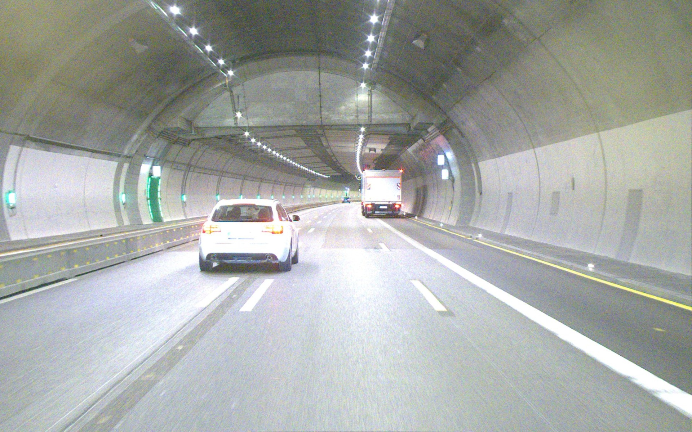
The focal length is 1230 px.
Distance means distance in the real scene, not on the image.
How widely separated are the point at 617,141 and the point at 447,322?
15905mm

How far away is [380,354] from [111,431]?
172 inches

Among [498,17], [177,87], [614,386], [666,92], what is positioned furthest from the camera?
[177,87]

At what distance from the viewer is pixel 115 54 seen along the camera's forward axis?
40.8 m

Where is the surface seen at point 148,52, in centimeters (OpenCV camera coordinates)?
(-667, -543, 4229)

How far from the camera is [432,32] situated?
41.1m

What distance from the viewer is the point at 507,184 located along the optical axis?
5135 centimetres

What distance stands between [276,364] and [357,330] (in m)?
2.95

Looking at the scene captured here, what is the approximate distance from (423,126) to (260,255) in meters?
43.3

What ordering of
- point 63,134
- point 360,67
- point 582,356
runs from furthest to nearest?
point 360,67, point 63,134, point 582,356

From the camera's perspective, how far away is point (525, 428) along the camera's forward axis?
8273mm

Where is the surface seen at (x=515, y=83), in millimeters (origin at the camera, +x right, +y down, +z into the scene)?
(5370, -3986, 38548)

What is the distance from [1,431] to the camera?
25.9 ft

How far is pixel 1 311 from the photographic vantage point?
1574cm

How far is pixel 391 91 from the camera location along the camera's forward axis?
63344 mm

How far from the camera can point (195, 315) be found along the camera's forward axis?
1535cm

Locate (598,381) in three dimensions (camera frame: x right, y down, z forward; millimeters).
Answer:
(2121, 1408, 10284)

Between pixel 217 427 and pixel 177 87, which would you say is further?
pixel 177 87

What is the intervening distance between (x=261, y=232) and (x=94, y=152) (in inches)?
1072

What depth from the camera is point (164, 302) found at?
17176 mm

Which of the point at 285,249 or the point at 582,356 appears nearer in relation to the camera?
the point at 582,356

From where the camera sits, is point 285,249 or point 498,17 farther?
point 498,17

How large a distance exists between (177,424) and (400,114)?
189ft
